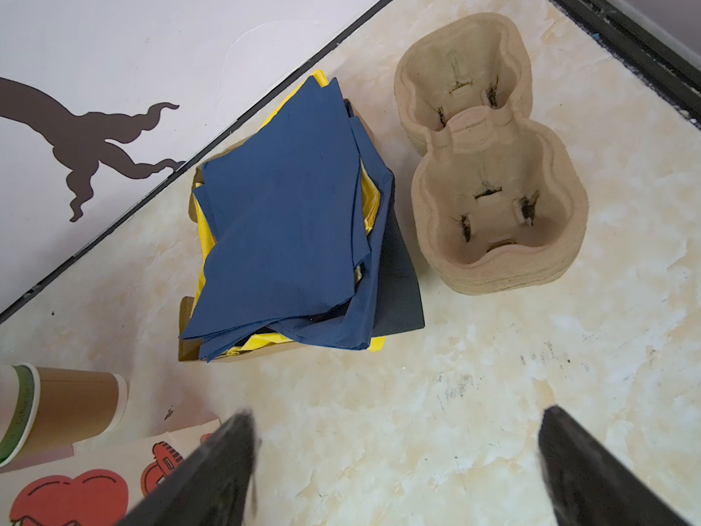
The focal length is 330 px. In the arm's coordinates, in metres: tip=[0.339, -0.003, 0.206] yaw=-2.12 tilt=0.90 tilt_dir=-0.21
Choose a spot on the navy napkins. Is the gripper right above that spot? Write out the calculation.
Navy napkins: at (284, 223)
Where the gripper would land: (487, 392)
Offset right in the image ≈ -0.173 m
Offset up in the image ≈ 0.143 m
Image right, in the arm's axes = (cos(yaw), sin(yaw)) = (cos(-2.12), sin(-2.12)) = (-0.522, -0.853)
Image up, in the arm's axes = (-sin(yaw), cos(yaw)) = (0.853, -0.522)
Move = offset right · image right + offset up · image up = -0.173 · (-0.522, -0.853) + 0.143 · (0.853, -0.522) = (0.212, 0.073) m
New position = tip + move = (0.339, -0.003) + (0.212, 0.073) = (0.551, 0.070) m
Distance to move = √(0.212² + 0.073²) = 0.224 m
Lined up (within 0.02 m)? 0.224 ≥ 0.02, so no
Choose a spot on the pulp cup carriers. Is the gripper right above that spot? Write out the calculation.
Pulp cup carriers: at (489, 161)
Where the gripper would land: (487, 392)
Offset right in the image ≈ 0.026 m
Offset up in the image ≈ 0.151 m
Image right, in the arm's axes = (cos(yaw), sin(yaw)) = (cos(-2.12), sin(-2.12)) = (-0.522, -0.853)
Image up, in the arm's axes = (-sin(yaw), cos(yaw)) = (0.853, -0.522)
Move = offset right · image right + offset up · image up = 0.026 · (-0.522, -0.853) + 0.151 · (0.853, -0.522) = (0.115, -0.101) m
New position = tip + move = (0.339, -0.003) + (0.115, -0.101) = (0.454, -0.104) m
Distance to move = √(0.115² + (-0.101)²) = 0.153 m
Lined up (within 0.02 m)? 0.153 ≥ 0.02, so no
